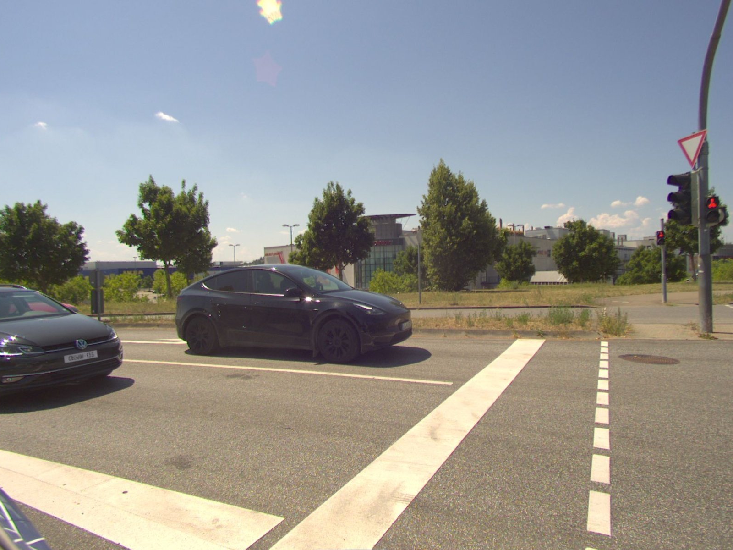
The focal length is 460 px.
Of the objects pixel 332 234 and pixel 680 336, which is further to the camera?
pixel 332 234

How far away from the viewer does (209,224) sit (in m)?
32.1

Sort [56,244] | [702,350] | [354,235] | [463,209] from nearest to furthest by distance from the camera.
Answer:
1. [702,350]
2. [463,209]
3. [354,235]
4. [56,244]

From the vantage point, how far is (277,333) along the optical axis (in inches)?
309

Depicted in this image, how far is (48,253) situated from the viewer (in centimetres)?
3569

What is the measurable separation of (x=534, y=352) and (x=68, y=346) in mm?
7238

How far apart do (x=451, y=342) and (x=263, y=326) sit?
3876 millimetres

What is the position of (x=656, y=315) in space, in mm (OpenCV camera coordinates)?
(9183, 1233, 14603)

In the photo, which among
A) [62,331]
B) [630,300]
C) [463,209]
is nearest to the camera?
[62,331]

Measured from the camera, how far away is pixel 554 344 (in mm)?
8897

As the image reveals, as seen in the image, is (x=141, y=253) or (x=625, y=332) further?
(x=141, y=253)

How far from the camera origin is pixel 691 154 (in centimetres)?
1049

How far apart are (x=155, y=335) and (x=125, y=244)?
67.9 ft

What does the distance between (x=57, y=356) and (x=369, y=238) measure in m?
28.6

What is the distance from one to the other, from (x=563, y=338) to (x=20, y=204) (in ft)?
141

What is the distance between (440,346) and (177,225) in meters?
25.8

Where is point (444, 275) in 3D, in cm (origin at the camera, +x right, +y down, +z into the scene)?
(489, 2, 2900)

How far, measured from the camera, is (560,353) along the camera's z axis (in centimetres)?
782

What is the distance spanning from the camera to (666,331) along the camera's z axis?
10459 millimetres

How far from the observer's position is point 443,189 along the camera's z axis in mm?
28876

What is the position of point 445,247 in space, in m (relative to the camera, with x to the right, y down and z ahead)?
(4.80, -1.61, 27.91)

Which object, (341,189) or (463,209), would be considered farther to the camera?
(341,189)

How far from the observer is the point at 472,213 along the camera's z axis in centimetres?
2839
